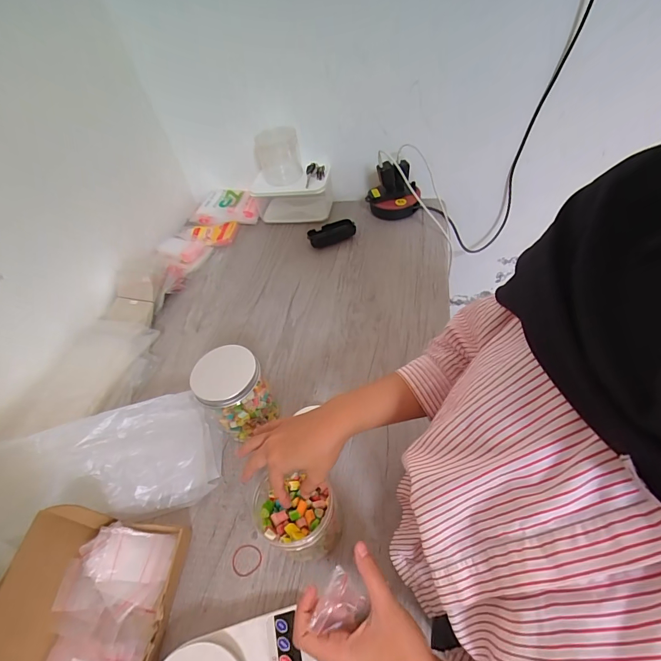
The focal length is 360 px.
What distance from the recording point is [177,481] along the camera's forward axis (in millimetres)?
501

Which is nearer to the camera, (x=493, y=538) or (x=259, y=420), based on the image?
(x=493, y=538)

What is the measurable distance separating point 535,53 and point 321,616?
3.209ft

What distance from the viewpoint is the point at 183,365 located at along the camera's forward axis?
26.25 inches

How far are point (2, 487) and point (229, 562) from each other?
330mm

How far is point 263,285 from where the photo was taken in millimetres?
772

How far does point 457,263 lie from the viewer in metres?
1.065

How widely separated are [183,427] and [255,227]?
0.568 metres

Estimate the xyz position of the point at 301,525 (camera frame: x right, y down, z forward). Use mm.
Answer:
(-31, 214, 391)

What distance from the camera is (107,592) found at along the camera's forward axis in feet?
1.386

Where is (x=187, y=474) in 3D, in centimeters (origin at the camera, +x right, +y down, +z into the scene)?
(-20.2, 20.3, 50.4)

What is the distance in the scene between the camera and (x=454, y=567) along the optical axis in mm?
248

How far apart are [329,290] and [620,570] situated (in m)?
0.617

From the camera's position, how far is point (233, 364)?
1.543 feet

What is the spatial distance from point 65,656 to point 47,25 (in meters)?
1.240

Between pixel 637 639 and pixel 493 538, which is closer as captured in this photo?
pixel 637 639

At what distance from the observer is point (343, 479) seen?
47.9 cm

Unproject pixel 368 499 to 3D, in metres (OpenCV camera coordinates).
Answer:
(0.049, 0.221, 0.465)

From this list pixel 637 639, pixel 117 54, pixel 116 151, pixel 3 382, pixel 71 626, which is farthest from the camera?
pixel 116 151

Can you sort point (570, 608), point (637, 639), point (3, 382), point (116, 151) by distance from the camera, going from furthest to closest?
point (116, 151) > point (3, 382) > point (570, 608) > point (637, 639)

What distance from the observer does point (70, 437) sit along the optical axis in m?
0.497

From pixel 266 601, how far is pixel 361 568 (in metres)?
0.184

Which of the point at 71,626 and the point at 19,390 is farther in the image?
the point at 19,390
